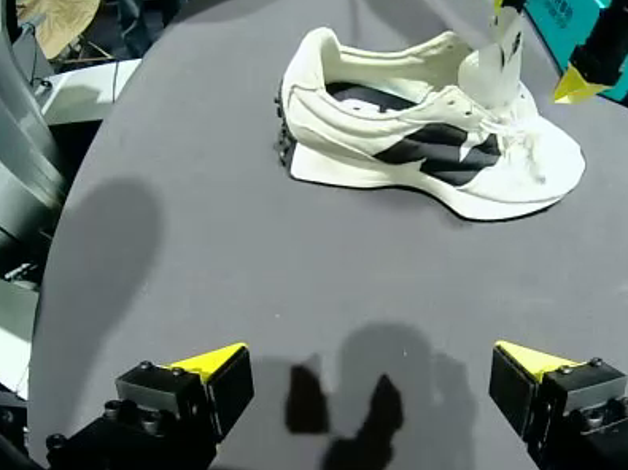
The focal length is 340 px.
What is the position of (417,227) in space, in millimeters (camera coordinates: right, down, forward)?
(87, -6, 275)

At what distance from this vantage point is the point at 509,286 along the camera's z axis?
250 mm

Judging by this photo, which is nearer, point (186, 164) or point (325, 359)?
point (325, 359)

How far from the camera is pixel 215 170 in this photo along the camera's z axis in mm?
305

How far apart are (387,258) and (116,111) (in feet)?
1.178

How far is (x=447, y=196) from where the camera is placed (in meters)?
0.267

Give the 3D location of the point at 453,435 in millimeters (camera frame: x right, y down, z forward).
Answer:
(98, 154, 205)

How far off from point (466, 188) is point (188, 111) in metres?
0.294

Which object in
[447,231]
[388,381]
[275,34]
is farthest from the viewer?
[275,34]

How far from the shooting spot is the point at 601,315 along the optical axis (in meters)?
0.230

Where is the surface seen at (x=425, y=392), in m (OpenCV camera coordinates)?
(0.078, 0.119, 0.221)

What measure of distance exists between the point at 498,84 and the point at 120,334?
370 millimetres

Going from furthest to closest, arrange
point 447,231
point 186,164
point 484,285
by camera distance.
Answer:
point 186,164 → point 447,231 → point 484,285

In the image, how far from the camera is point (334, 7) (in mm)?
421

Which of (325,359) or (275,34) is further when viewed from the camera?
(275,34)

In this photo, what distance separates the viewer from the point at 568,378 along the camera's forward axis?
58mm

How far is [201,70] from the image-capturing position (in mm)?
366

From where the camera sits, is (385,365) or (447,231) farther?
(447,231)

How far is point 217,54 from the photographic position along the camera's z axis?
378 millimetres

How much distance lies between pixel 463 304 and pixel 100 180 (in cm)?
37.2

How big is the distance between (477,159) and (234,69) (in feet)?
0.968

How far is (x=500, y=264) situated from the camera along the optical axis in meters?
0.258

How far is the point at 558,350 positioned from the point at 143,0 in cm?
154.2
